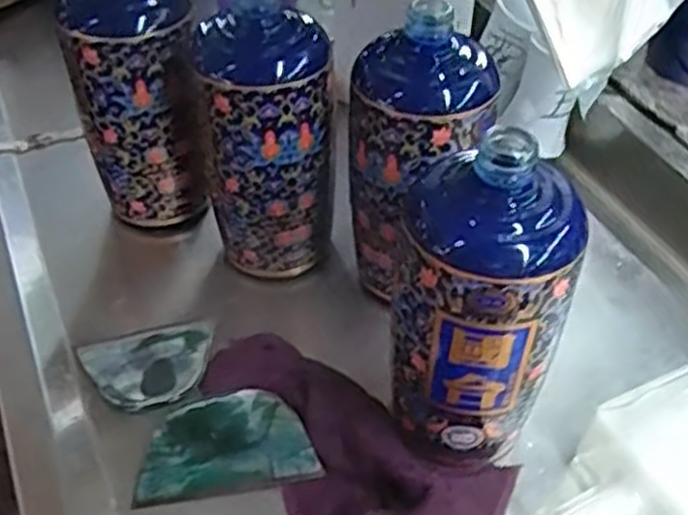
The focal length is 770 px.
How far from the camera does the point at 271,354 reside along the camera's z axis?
0.462 m

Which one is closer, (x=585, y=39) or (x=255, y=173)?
(x=585, y=39)

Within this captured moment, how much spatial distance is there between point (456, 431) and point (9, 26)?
608 millimetres

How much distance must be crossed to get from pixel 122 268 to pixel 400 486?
11.56 inches

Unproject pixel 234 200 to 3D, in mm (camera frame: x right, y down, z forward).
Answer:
(-67, -35, 477)

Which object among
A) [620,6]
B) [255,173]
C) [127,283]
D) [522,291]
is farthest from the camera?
[127,283]

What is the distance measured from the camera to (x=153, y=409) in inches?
17.58

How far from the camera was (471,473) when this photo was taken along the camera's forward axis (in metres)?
0.412

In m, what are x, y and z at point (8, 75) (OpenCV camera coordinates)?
(-0.303, -0.164, 0.715)

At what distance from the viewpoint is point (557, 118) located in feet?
2.006

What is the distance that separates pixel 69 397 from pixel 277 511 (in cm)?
31.4

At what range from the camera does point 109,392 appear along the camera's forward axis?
1.475ft

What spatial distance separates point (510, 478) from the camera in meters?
0.416

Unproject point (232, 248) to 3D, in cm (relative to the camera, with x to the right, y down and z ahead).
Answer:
(-7.4, -0.6, 51.4)

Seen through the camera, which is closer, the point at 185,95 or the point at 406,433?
the point at 406,433

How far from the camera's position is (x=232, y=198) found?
1.565ft

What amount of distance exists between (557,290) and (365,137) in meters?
0.151

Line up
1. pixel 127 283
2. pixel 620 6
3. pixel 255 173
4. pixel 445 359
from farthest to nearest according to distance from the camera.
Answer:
pixel 127 283
pixel 255 173
pixel 620 6
pixel 445 359

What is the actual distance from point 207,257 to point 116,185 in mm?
82

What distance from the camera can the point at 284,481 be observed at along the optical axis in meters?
0.409

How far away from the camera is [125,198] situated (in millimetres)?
541

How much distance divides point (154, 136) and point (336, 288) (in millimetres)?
155

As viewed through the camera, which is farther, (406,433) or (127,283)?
(127,283)
